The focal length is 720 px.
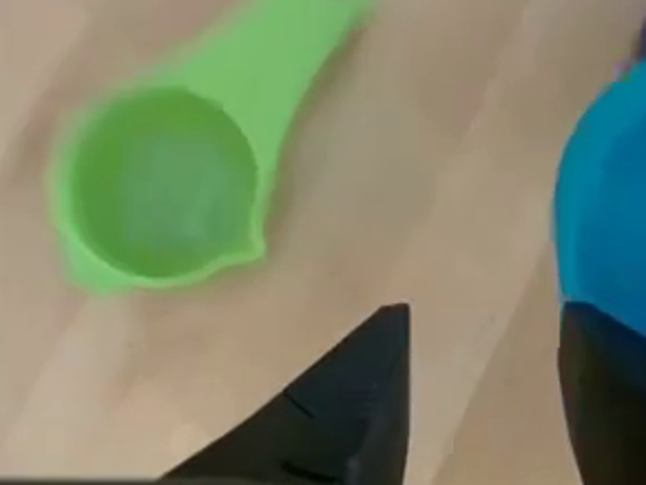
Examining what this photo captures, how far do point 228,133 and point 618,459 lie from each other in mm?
177

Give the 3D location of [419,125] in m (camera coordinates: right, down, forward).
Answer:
(0.036, -0.043, 0.261)

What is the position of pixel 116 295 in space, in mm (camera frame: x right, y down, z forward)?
(-69, 18, 257)

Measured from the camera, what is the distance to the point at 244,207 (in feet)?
0.764

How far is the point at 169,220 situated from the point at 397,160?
0.268 feet

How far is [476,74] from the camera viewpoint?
0.858ft

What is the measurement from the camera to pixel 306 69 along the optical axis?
0.235 m

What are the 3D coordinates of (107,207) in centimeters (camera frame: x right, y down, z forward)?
(-6.8, -1.2, 24.1)

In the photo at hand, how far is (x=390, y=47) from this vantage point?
0.861 ft

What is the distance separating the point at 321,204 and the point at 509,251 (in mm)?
71

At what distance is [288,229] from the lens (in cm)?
25.9

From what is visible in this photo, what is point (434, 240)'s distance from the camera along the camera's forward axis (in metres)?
0.258

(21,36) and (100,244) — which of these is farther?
(21,36)

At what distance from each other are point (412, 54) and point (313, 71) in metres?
0.048

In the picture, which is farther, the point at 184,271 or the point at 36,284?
the point at 36,284

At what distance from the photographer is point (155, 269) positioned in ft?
0.761

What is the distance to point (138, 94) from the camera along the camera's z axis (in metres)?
0.231

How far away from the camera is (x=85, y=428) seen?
0.255m

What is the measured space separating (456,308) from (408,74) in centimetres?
8.8

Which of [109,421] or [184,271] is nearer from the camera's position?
[184,271]

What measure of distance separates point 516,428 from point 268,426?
20.4cm
